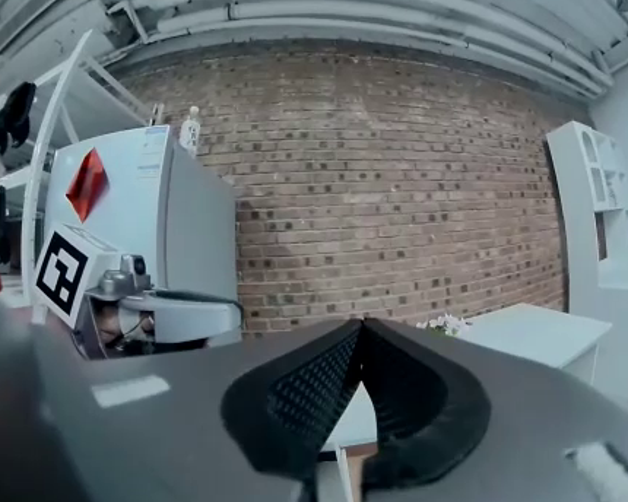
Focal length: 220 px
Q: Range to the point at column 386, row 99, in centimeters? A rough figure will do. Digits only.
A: 101
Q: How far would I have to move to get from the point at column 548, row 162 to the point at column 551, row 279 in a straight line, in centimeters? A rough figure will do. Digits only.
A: 88
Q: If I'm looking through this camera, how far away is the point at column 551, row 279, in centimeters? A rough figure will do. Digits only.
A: 99
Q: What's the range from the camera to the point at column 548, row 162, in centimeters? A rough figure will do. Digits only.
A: 96
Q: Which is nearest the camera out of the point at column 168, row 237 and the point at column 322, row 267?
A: point at column 168, row 237
